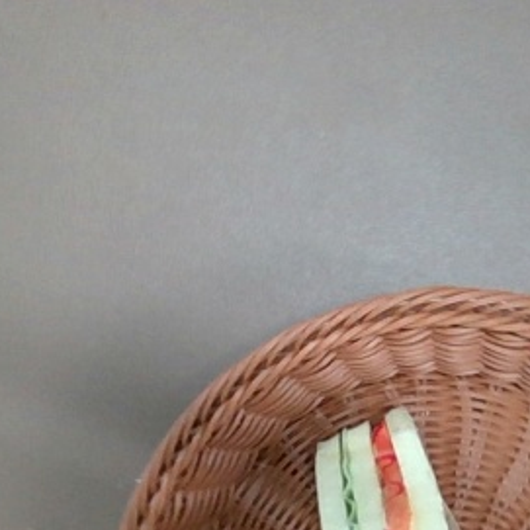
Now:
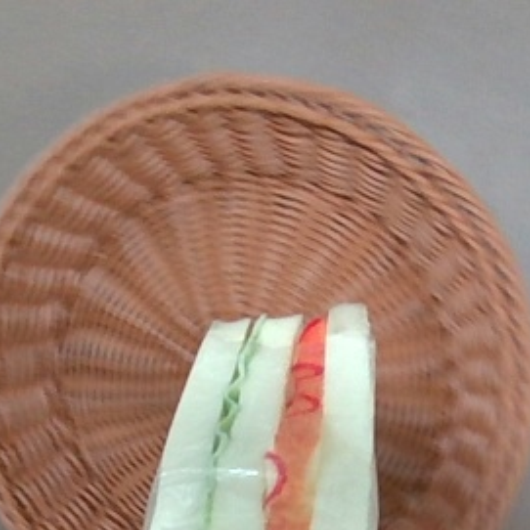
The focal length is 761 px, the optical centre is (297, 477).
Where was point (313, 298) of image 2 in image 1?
[514, 509]
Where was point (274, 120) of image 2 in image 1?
[492, 334]
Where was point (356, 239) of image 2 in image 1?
out of view
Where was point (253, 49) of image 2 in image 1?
[435, 235]
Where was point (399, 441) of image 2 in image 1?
out of view
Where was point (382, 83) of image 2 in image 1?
out of view
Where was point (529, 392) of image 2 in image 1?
out of view
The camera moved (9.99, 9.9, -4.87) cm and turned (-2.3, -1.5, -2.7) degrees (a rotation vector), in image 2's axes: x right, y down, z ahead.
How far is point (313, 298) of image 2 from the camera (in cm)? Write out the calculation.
Same point in image 1: (514, 509)
Lens distortion: small
Corrected for the turn = (514, 509) rotated by (2.3, 1.5, 2.7) degrees = (534, 489)
Disparity in x = 534 - 313 = 221 px
Pixels from centre = 534 - 297 = 237 px
Depth = (focal length × move right - pixels from centre × move ahead) / disparity = (761 × 9.99 - 237 × (-4.87)) / 221 = (7602.39 - (-1154.19)) / 221 = 8756.58 / 221 = 39.6 cm
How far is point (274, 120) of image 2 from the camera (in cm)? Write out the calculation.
Same point in image 1: (492, 334)
Lens distortion: small
Corrected for the turn = (492, 334) rotated by (2.3, 1.5, 2.7) degrees = (522, 311)
Disparity in x = 522 - 274 = 248 px
Pixels from centre = 522 - 297 = 225 px
Depth = (focal length × move right - pixels from centre × move ahead) / disparity = (761 × 9.99 - 225 × (-4.87)) / 248 = (7602.39 - (-1095.75)) / 248 = 8698.14 / 248 = 35.1 cm
